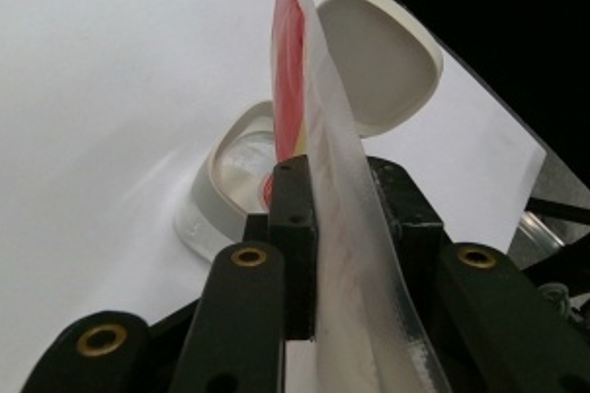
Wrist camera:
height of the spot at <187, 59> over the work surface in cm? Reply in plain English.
It's 0.0 centimeters up.

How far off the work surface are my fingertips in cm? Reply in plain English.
The tips are 20.3 centimeters up.

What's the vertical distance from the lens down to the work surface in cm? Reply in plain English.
The camera is at 29.5 centimeters.

